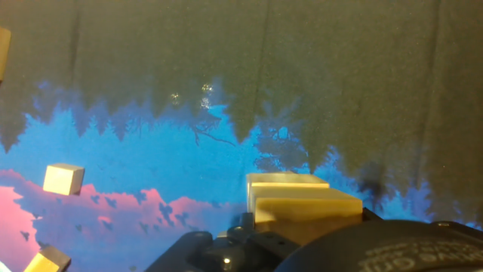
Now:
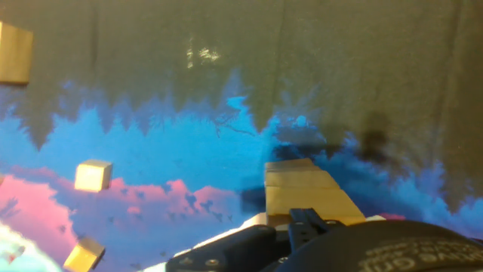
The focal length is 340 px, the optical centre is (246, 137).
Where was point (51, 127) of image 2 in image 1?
[23, 128]
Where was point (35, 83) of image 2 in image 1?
[9, 82]
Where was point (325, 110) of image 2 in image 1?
[307, 122]
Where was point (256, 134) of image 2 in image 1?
[237, 144]
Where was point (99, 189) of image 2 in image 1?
[67, 193]
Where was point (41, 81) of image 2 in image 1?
[18, 81]
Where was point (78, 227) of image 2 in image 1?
[43, 236]
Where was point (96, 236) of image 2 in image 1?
[61, 246]
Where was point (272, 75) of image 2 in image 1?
[255, 85]
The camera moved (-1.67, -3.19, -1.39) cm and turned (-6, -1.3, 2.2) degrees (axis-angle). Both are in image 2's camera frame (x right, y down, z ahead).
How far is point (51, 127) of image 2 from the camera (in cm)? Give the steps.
In image 1: (23, 128)
Lens distortion: small
Without the rotation = (23, 128) rotated by (6, 1.3, -2.2) degrees = (32, 101)
Disparity in y = 101 - 127 = -26 px
Pixels from centre = 101 - 137 = -36 px
Depth = (focal length * move down - pixels from centre * move ahead) / disparity = (340 * (-3.19) - (-36) * (-1.39)) / (-26) = (-1084.6 - 50.04) / (-26) = -1134.64 / (-26) = 43.6 cm
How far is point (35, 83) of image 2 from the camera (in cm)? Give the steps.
In image 1: (9, 82)
Lens distortion: small
Without the rotation = (9, 82) rotated by (6, 1.3, -2.2) degrees = (13, 55)
Disparity in y = 55 - 83 = -28 px
Pixels from centre = 55 - 137 = -82 px
Depth = (focal length * move down - pixels from centre * move ahead) / disparity = (340 * (-3.19) - (-82) * (-1.39)) / (-28) = (-1084.6 - 113.98) / (-28) = -1198.58 / (-28) = 42.8 cm
